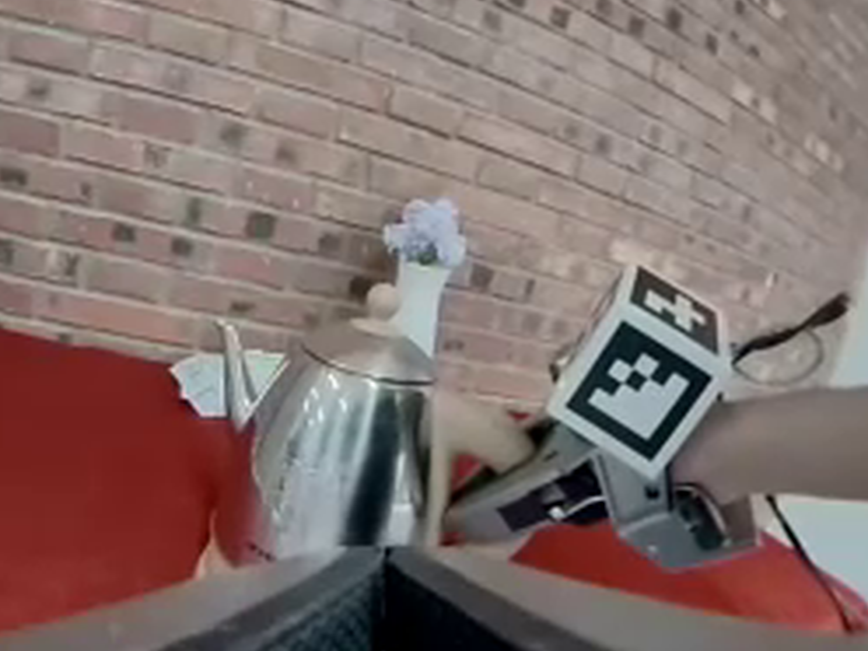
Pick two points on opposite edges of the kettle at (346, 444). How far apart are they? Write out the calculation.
Real span ≈ 12.4 cm
Opposite edges: (239, 444), (432, 444)
Span in the image = 432 − 239 = 193 px
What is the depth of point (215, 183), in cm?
74.5
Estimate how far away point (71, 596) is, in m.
0.306
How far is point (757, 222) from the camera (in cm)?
108.1
